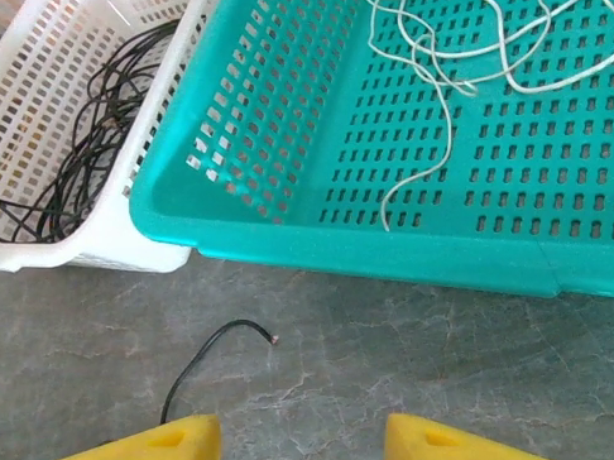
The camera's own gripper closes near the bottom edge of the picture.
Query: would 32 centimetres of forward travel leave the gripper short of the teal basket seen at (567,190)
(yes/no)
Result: no
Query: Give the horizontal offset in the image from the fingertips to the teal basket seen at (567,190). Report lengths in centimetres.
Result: right by 13.5 centimetres
